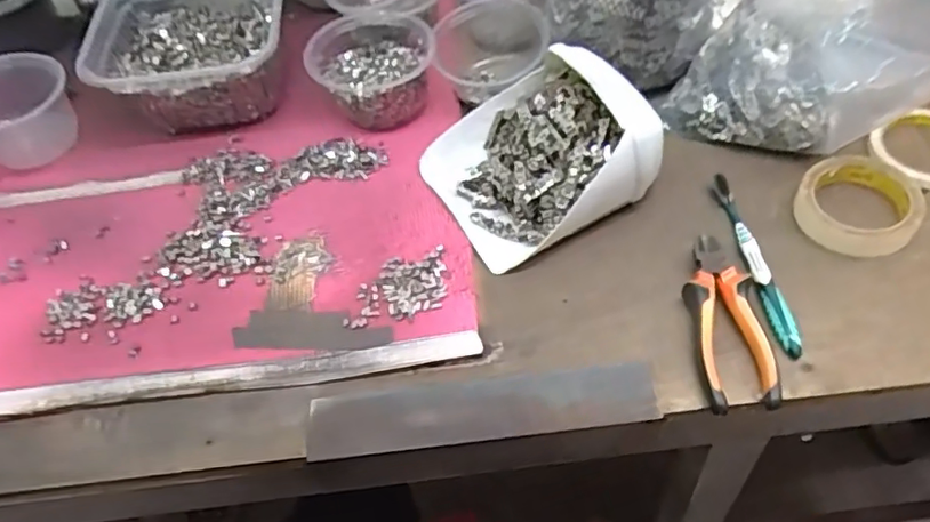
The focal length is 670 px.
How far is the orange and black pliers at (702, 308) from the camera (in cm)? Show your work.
Edge pixels: (702, 235), (775, 408)
Physical size parallel to the image plane ~ 14.1 cm
Size in the image = sqrt((775 - 702)**2 + (408 - 235)**2) = 188 px
Depth = focal length * physical size / size in the image = 670 * 14.1 / 188 = 50.2 cm
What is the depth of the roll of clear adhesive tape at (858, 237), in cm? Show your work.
Edge pixels: (792, 206), (926, 206)
Physical size parallel to the image plane ~ 11.2 cm
Size in the image = 926 - 792 = 134 px
Depth = focal length * physical size / size in the image = 670 * 11.2 / 134 = 56.0 cm
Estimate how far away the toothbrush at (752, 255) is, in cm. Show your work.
Edge pixels: (713, 182), (799, 359)
Physical size parallel to the image plane ~ 15.8 cm
Size in the image = sqrt((799 - 713)**2 + (359 - 182)**2) = 197 px
Depth = focal length * physical size / size in the image = 670 * 15.8 / 197 = 53.7 cm
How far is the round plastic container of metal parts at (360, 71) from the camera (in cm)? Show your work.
Edge pixels: (303, 61), (432, 61)
Physical size parallel to the image plane ~ 12.1 cm
Size in the image = 432 - 303 = 129 px
Depth = focal length * physical size / size in the image = 670 * 12.1 / 129 = 62.8 cm
